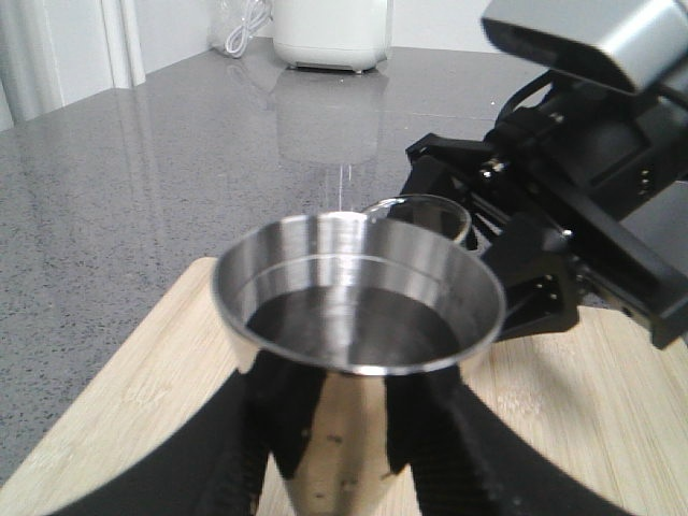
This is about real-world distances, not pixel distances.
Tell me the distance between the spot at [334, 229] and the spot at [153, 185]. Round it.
16 inches
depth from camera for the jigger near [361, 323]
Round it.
4 inches
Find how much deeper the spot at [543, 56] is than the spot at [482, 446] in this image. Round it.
5 inches
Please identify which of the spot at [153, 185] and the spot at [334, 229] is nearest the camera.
the spot at [334, 229]
